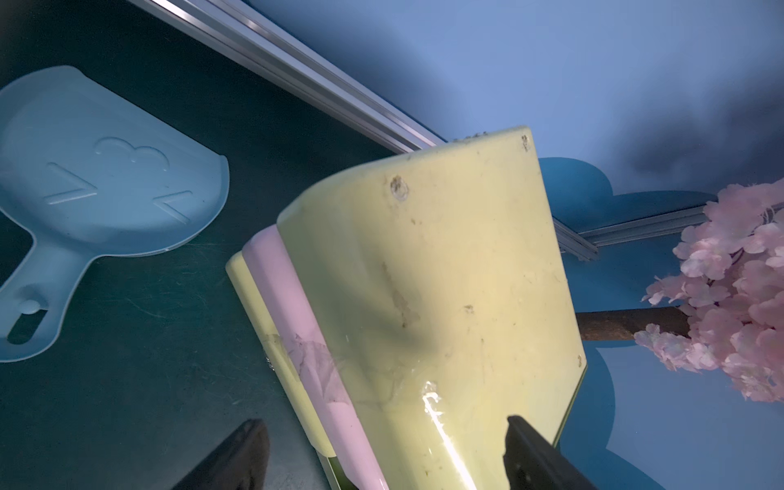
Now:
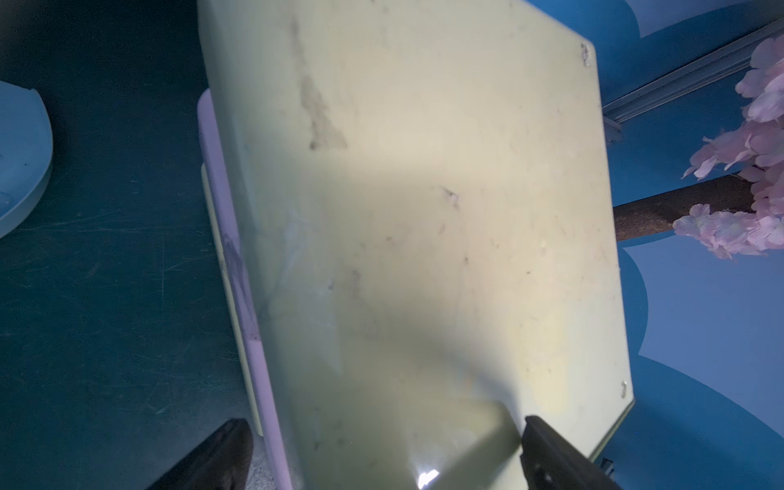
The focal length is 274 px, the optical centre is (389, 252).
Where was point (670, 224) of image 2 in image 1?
[632, 335]
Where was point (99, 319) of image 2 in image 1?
[215, 318]
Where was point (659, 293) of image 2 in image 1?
[623, 396]
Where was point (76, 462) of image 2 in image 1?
[171, 430]
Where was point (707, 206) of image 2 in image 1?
[658, 326]
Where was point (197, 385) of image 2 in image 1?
[264, 388]
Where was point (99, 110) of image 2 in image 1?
[254, 172]
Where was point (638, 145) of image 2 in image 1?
[610, 267]
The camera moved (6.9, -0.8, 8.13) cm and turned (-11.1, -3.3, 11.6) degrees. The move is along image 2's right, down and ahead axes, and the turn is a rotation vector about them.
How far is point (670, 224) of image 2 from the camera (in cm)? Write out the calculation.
Same point in image 1: (632, 335)
Lens distortion: small
With the camera's turn undone = (632, 335) rotated by (11.1, 3.3, -11.6) degrees = (663, 230)
Parallax in x = 663 − 670 = -7 px, too small to triangulate
Depth ≈ 38.9 cm
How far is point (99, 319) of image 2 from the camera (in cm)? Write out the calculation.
Same point in image 1: (215, 318)
Lens distortion: small
With the camera's turn undone = (215, 318) rotated by (11.1, 3.3, -11.6) degrees = (253, 292)
Parallax in x = 253 − 99 = 154 px
Pixels from centre = 253 − 389 = -136 px
Depth = (focal length × move right − pixels from centre × move ahead) ÷ parallax = (274 × 6.9 − (-136) × 8.13) ÷ 154 = (1890.6 − (-1105.68)) ÷ 154 = 2996.28 ÷ 154 = 19.5 cm
